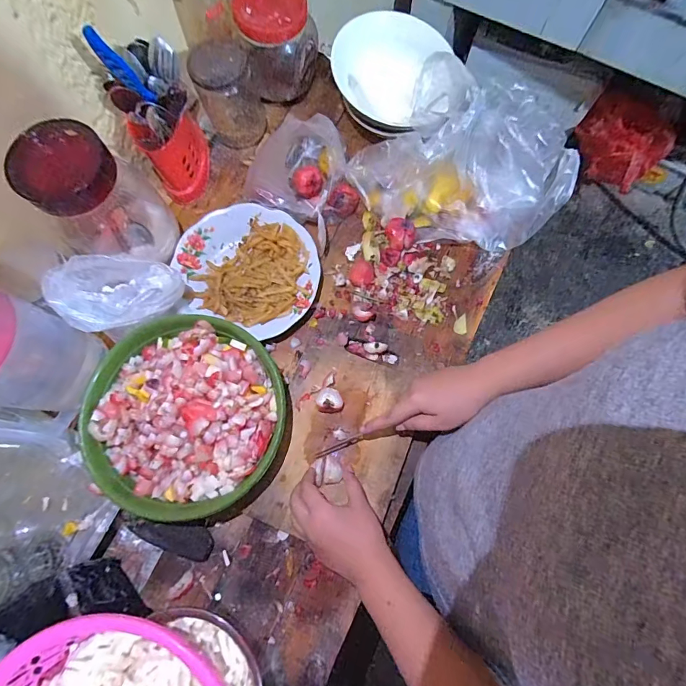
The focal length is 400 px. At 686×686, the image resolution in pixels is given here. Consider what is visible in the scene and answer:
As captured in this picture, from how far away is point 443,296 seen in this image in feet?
1.940

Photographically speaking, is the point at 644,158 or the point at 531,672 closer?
the point at 531,672

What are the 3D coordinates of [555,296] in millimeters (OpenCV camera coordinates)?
(743, -164, 1391)

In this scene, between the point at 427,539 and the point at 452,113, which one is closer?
the point at 427,539

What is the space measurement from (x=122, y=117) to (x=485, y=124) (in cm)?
51.0

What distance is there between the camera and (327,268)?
1.999 feet

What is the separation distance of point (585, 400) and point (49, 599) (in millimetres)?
602

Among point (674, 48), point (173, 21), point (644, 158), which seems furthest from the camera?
point (644, 158)

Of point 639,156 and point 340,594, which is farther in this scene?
point 639,156

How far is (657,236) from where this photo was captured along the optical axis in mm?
1466

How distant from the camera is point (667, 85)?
3.600 feet

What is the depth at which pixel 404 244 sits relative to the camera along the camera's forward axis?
1.962 feet

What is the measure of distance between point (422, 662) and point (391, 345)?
350mm

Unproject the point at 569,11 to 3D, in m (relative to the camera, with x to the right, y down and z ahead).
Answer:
(0.597, -0.875, 1.049)

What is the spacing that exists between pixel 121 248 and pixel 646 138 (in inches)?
63.30

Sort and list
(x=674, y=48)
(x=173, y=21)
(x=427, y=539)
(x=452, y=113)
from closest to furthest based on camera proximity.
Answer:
(x=427, y=539), (x=452, y=113), (x=173, y=21), (x=674, y=48)

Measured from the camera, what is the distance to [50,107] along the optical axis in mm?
494

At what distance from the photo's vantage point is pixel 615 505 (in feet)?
0.664

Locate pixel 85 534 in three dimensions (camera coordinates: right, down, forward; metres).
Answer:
(-0.336, 0.249, 0.518)

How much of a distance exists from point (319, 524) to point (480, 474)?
0.614 ft

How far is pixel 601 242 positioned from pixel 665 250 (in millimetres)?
235

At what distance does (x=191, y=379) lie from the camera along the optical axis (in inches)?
18.77

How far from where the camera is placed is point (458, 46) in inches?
51.21
